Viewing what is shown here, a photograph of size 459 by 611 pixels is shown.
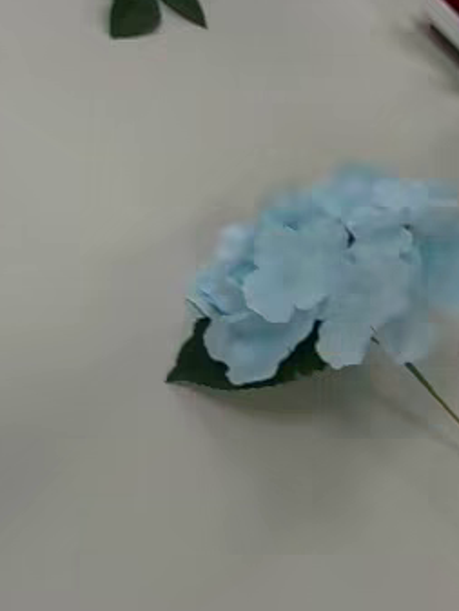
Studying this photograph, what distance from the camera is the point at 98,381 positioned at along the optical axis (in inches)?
14.17

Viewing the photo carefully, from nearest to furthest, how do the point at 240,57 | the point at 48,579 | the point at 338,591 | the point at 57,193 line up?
the point at 48,579
the point at 338,591
the point at 57,193
the point at 240,57

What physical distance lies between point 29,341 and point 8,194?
0.314 ft

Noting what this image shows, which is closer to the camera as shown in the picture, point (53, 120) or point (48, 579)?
point (48, 579)

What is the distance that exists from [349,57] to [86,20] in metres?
0.261

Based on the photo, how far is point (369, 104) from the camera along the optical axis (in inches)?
24.96

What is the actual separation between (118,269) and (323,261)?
0.386 ft

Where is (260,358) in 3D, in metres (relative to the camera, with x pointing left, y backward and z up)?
(-0.016, -0.372, -0.028)

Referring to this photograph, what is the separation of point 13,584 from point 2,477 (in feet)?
0.151

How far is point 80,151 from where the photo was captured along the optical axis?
17.66 inches

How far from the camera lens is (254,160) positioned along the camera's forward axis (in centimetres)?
51.6

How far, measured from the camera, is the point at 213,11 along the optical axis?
612mm

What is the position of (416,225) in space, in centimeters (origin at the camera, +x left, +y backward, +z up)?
(-9.8, -37.1, 4.2)

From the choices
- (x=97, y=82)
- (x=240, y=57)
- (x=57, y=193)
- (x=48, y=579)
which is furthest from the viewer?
(x=240, y=57)

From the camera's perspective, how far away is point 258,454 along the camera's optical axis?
0.373 m

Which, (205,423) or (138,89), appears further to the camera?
(138,89)

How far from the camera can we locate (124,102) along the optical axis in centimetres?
49.3

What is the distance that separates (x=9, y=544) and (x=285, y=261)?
0.188m

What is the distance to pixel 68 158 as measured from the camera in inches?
17.32

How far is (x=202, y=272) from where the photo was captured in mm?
428

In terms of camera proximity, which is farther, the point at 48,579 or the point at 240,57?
the point at 240,57

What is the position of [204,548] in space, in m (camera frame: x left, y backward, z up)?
(0.012, -0.331, -0.114)

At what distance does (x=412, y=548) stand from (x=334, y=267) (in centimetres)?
15.9
